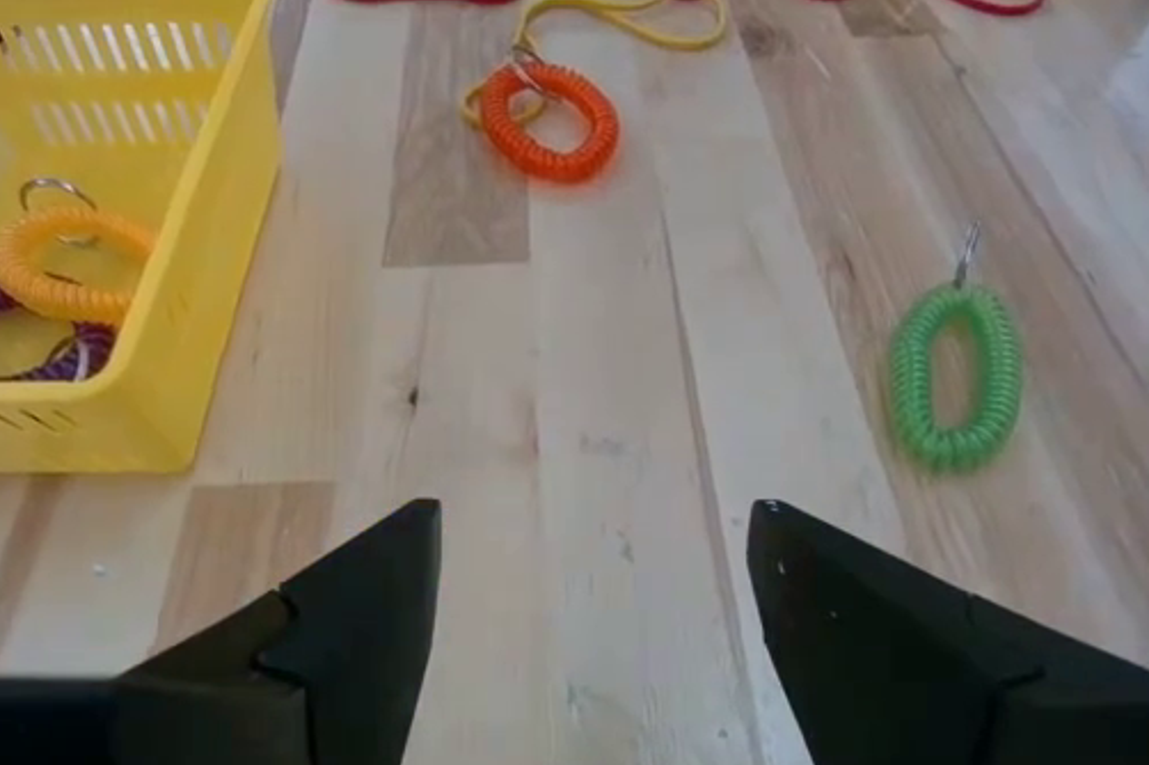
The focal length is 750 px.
Query: Rotate this picture by 180°. Which side is the orange coil at column 566, row 168 on relative to the green coil at column 948, row 447, right or left?
A. right
B. left
Result: A
Query: Using screen coordinates where y increases downward, is the dy needed to move a cursor from the green coil at column 948, row 447 to the orange coil at column 566, row 168 negative or positive?
A. negative
B. positive
Result: A
Query: In normalised coordinates running from -1 at the left edge to +1 at the right edge, is the green coil at column 948, row 447's horizontal coordinate positive or negative?
A. negative
B. positive
Result: B
